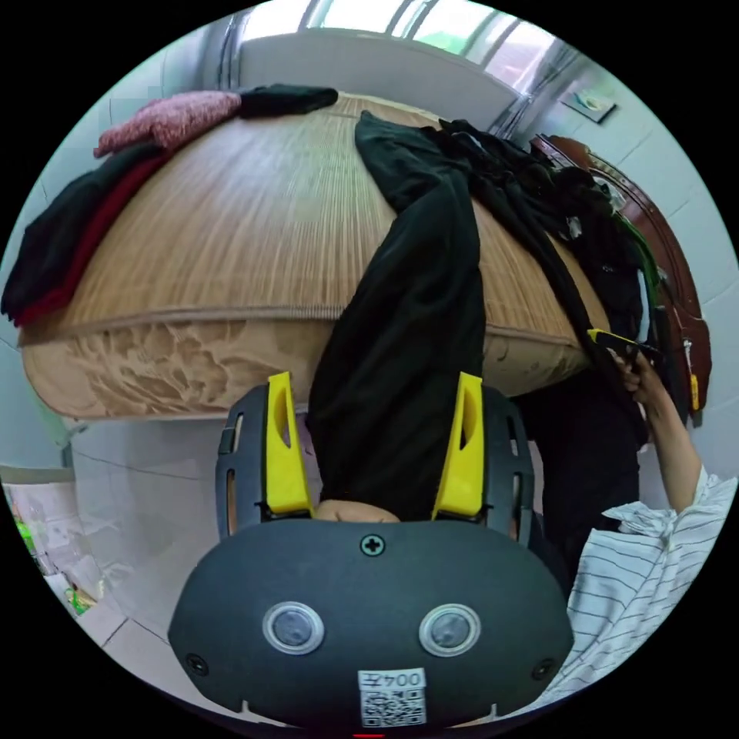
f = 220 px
> Is point (x=213, y=267) farther from the camera than point (x=511, y=266), or is it the other way around?
point (x=511, y=266)
> Between point (x=200, y=333) and point (x=551, y=360), how much farther out is the latter, in inches?
6.4 inches
> Between point (x=299, y=280) and point (x=362, y=189), which is nearer the lens?
point (x=299, y=280)
> Need depth of point (x=180, y=333) from the camera. Answer in inches.
6.5 inches
> Estimate the distance that separates point (x=362, y=189) and point (x=511, y=266). Answer in inches.
11.6 inches
> Find the distance between point (x=180, y=333) and point (x=551, y=360). Answer in inches.
22.4 inches
> Measure the straight-line distance from point (x=299, y=280) to point (x=200, y=333). Answer in inches.
4.5 inches
